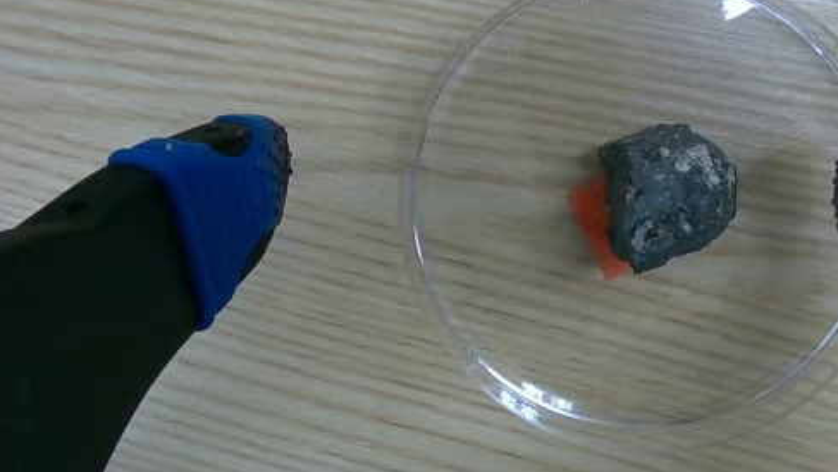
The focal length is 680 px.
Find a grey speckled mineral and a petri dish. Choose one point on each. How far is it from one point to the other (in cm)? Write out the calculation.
Grey speckled mineral: pixel (670, 176), depth ≈ 11.5 cm
Petri dish: pixel (692, 352), depth ≈ 13.6 cm
Gap across the image ≈ 3.8 cm
Depth gap = 13.6 − 11.5 = 2.1 cm
Distance = √(gap across the image² + depth gap²) = √(3.8² + 2.1²) = 4.3 cm
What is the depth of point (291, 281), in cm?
14.1
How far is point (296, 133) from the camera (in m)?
0.138
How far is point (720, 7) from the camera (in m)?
0.130
